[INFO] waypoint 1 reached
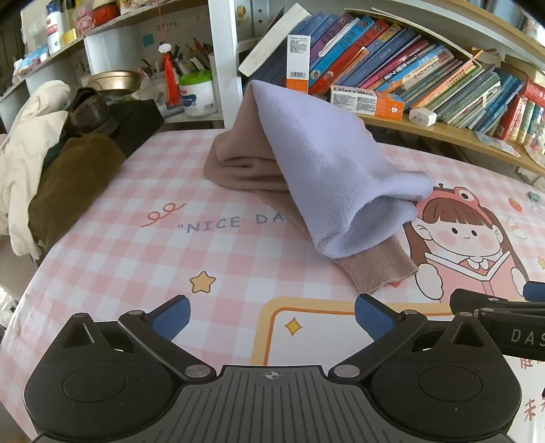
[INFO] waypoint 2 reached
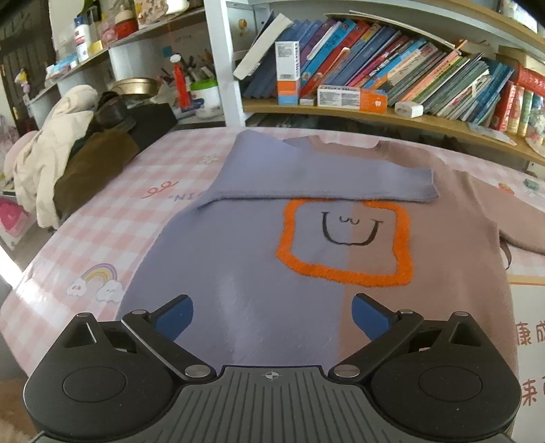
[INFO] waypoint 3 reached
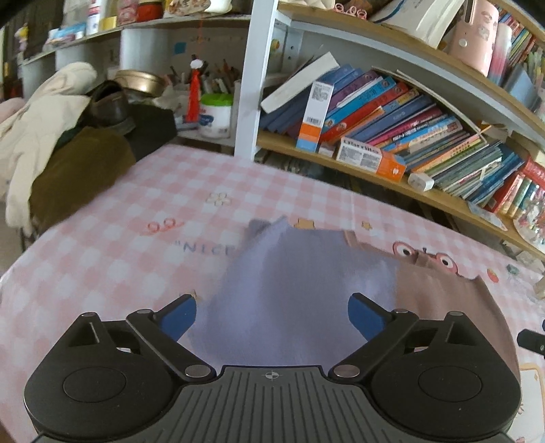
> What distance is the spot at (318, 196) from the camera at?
Estimated at 44.2 cm.
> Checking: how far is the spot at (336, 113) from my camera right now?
Roughly 47.8 cm.
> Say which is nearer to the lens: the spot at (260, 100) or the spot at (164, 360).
Should be the spot at (164, 360).
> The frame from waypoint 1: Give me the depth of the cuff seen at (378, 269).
The cuff seen at (378, 269) sits about 23.3 cm away.
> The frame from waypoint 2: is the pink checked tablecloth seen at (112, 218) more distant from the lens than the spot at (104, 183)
nope
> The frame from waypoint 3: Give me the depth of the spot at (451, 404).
Looks like 3.9 cm.
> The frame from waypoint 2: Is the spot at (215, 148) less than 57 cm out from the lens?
yep
